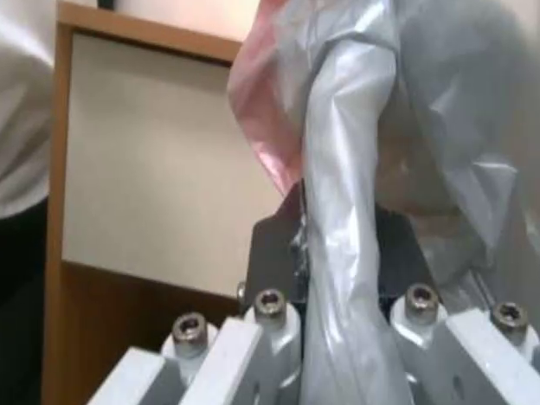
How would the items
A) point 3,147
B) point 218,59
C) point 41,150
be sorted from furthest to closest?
point 41,150 > point 3,147 > point 218,59

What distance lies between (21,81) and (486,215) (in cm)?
40.3

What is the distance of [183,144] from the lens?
35.1 cm

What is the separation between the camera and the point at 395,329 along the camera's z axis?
0.320 feet

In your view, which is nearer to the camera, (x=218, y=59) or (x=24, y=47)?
(x=218, y=59)

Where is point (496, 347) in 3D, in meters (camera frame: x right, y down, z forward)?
(0.044, 0.021, 0.079)

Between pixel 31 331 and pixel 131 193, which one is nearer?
pixel 131 193

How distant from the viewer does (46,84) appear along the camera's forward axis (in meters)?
0.43

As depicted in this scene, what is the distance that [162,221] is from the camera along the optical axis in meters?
0.36

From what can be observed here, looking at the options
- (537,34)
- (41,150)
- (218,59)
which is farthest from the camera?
(41,150)

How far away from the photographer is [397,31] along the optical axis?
0.12m

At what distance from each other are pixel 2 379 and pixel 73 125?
34.0 centimetres

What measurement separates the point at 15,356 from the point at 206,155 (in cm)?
39.8

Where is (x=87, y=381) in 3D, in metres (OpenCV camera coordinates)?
(-0.191, 0.142, 0.459)

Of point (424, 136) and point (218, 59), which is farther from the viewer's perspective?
point (218, 59)

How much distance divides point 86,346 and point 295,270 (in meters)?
0.39

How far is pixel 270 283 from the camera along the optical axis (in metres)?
0.11

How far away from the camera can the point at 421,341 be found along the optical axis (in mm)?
94

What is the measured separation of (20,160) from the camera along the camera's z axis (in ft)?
1.37

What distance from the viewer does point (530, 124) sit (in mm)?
136

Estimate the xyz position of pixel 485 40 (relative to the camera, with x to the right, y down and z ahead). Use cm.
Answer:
(6.8, -3.8, 12.6)

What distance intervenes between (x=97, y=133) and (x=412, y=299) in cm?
31.5
